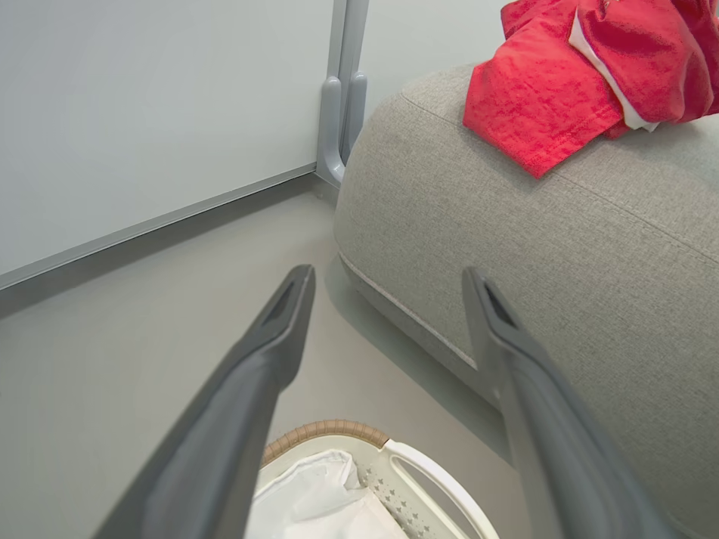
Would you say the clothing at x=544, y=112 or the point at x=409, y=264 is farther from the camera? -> The point at x=409, y=264.
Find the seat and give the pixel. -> x=612, y=262
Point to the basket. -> x=324, y=431
